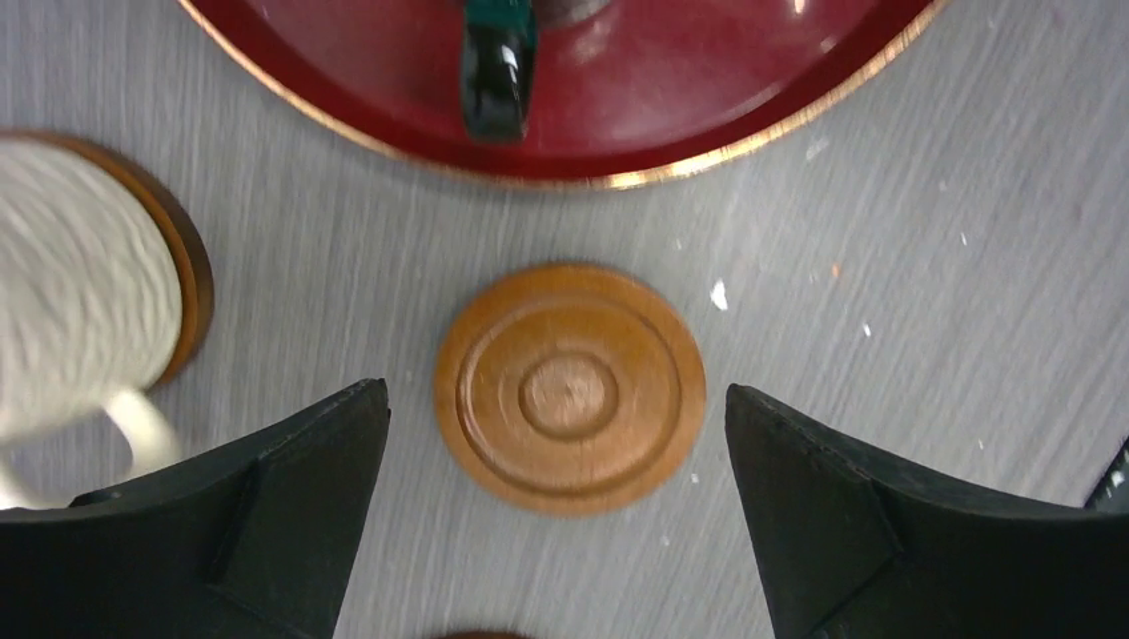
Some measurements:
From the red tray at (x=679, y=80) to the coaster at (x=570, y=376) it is 0.118 meters.
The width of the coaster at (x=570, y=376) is 0.108 meters.
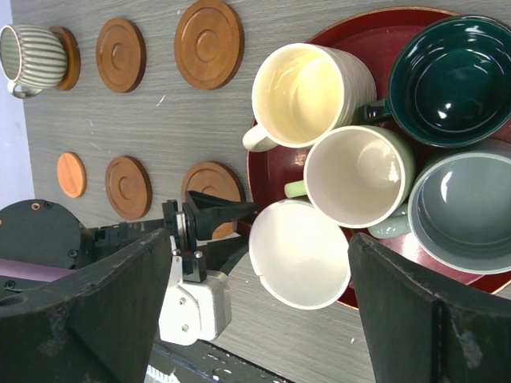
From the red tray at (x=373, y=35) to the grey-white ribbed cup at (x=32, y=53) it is 0.525 meters.
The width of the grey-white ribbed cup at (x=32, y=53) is 0.108 meters.
